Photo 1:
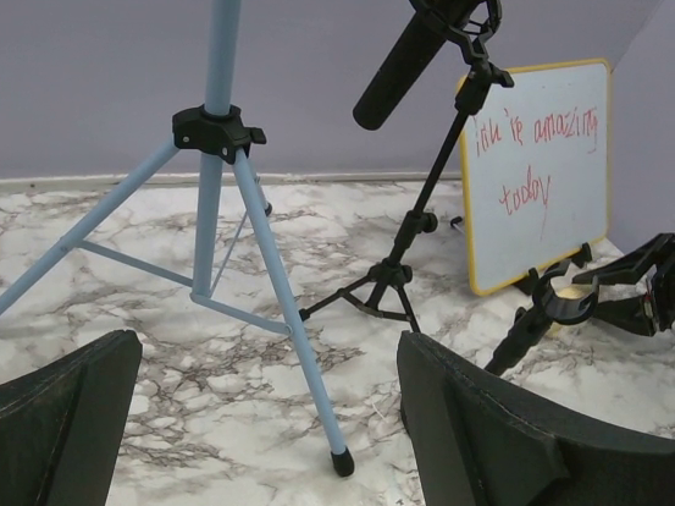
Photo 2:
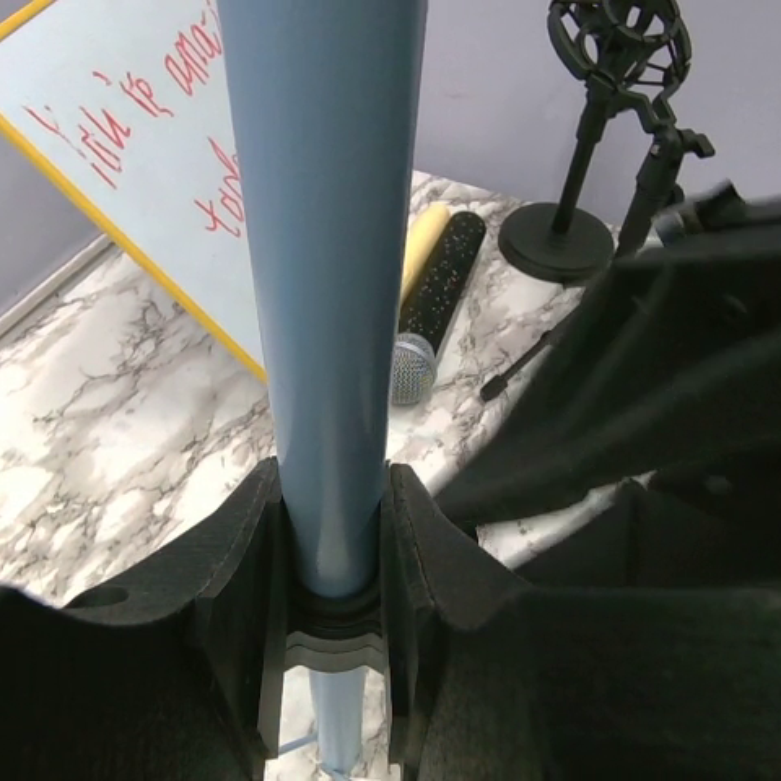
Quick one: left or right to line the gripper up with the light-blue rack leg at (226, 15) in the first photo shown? left
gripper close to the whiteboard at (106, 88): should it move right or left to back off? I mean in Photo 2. right
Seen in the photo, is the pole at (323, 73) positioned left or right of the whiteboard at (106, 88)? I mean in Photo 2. right
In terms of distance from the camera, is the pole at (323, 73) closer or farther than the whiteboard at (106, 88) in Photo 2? closer
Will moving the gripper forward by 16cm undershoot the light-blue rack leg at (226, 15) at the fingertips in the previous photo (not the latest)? yes
